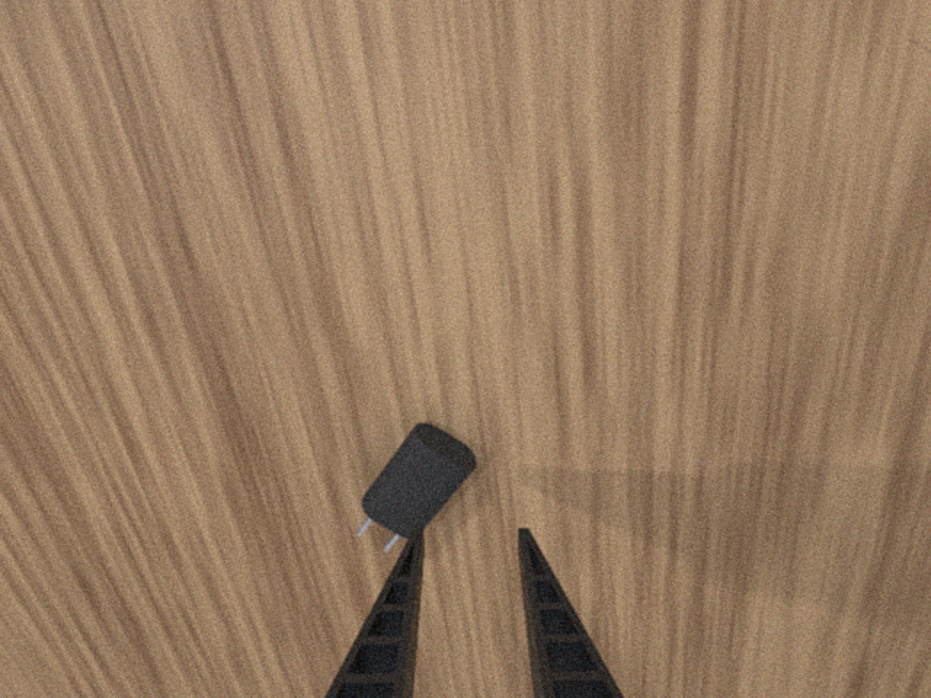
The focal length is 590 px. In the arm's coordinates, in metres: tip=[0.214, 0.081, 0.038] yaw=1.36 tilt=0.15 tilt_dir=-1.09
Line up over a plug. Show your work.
Plug: pixel (416, 482)
Where the gripper would land: (484, 446)
Offset right in the image ≈ -0.023 m
Offset up in the image ≈ -0.006 m
Image right, in the arm's axes = (cos(yaw), sin(yaw)) = (cos(1.36), sin(1.36)) = (0.209, 0.978)
Image up, in the arm's axes = (-sin(yaw), cos(yaw)) = (-0.978, 0.209)
Move = offset right × image right + offset up × image up = -0.023 × (0.209, 0.978) + (-0.006) × (-0.978, 0.209) = (0.001, -0.024) m
Goal = tip + move = (0.214, 0.081) + (0.001, -0.024) = (0.215, 0.057) m
Distance to move = √(0.001² + (-0.024)²) = 0.024 m
Lined up before moving (within 0.02 m)? 0.024 ≥ 0.02, so no
